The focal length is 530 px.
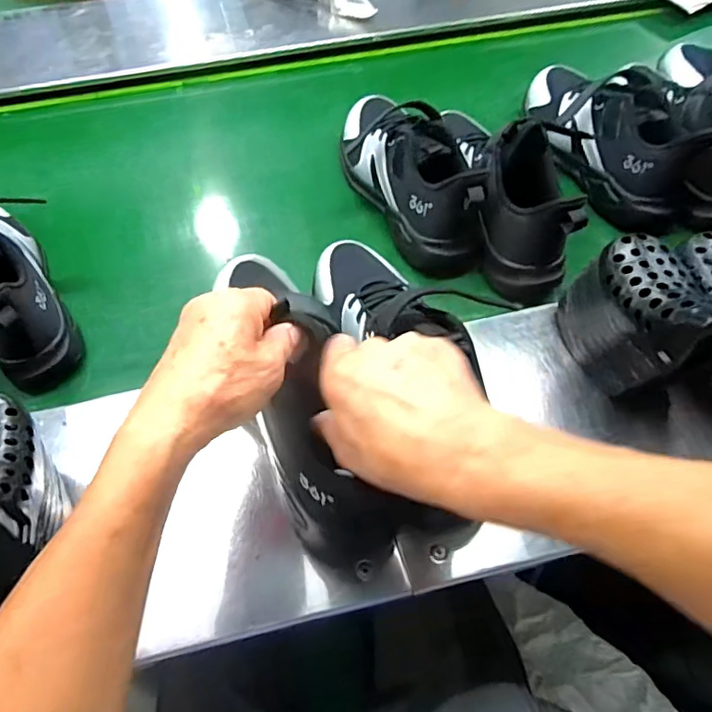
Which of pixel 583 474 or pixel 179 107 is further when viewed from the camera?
pixel 179 107

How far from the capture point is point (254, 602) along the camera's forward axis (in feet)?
1.892

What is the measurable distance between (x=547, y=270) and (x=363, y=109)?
13.15 inches

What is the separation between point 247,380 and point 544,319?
382 millimetres

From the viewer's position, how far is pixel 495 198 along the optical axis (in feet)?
1.983

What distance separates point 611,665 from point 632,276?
0.524 m

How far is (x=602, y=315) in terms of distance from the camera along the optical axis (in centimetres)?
49.2

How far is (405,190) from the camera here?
620 mm

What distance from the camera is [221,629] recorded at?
552mm

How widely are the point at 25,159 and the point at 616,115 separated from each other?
765 mm

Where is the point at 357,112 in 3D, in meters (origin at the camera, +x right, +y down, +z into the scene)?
(-0.002, -0.328, 0.733)

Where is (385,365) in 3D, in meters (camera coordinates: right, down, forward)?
(0.015, 0.006, 0.309)

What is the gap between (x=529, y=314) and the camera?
0.583 metres

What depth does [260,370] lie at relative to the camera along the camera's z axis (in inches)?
12.04

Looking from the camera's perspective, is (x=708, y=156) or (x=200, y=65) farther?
(x=200, y=65)

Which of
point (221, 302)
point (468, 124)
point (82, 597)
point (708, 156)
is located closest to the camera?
point (82, 597)

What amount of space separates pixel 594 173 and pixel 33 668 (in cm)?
75.1

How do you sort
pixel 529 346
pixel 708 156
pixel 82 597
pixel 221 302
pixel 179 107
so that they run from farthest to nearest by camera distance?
1. pixel 179 107
2. pixel 708 156
3. pixel 529 346
4. pixel 221 302
5. pixel 82 597

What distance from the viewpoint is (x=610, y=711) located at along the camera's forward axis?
2.278 ft

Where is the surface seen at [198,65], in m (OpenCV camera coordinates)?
(-0.262, -0.480, 0.862)

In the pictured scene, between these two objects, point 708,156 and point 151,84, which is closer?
point 708,156

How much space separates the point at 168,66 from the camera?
2.786 feet

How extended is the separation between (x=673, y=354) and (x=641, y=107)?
39.7 centimetres
